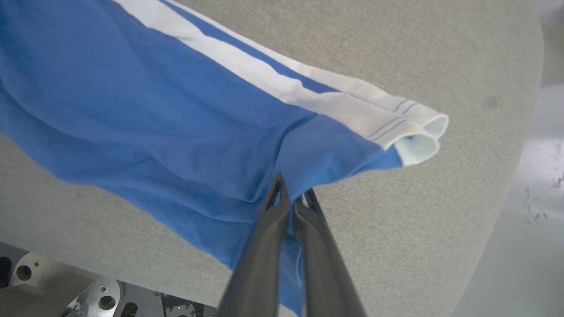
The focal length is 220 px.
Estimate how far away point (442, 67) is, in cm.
21.4
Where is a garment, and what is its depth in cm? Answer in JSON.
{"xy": [159, 110], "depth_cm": 14.4}
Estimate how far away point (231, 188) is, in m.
0.158
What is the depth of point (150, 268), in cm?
17.5
